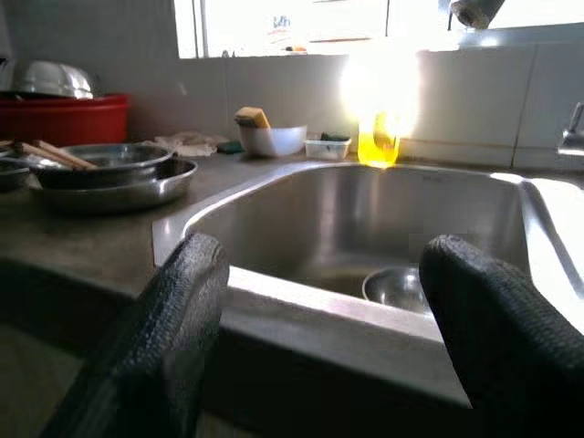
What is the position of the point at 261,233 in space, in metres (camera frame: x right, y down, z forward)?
(-0.042, 0.027, 0.523)

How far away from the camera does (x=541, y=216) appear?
21.16 inches

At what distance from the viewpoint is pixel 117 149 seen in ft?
1.671

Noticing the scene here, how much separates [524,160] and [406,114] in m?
0.213

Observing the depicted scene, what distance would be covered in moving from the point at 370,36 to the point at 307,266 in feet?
1.617

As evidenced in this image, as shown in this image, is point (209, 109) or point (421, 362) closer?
point (421, 362)

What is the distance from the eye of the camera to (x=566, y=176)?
1.890 ft

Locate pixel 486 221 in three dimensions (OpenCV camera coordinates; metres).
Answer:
(0.321, 0.012, 0.608)

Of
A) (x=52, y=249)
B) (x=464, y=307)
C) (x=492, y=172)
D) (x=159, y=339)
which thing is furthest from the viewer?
(x=492, y=172)

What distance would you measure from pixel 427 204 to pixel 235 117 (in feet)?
1.287

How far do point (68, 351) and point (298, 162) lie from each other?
0.469 metres

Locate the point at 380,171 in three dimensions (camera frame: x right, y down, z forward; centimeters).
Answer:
(15.9, -7.7, 66.6)

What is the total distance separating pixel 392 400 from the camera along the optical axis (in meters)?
0.169

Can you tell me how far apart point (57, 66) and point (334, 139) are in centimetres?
61.0

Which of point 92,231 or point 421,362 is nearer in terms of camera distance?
point 421,362

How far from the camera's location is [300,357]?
0.188 meters

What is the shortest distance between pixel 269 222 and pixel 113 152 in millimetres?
234

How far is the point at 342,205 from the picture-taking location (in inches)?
26.50

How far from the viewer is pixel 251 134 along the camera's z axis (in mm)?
702

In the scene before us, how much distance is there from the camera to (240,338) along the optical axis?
0.202 metres

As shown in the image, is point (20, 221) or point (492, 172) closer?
point (20, 221)

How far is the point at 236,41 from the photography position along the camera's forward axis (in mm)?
905

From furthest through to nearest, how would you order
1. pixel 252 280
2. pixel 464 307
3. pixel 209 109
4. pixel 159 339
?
pixel 209 109
pixel 252 280
pixel 464 307
pixel 159 339
